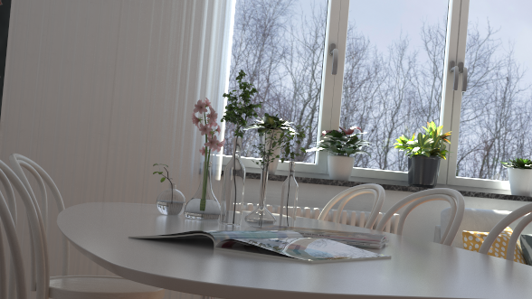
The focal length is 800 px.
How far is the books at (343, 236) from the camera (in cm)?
180.1
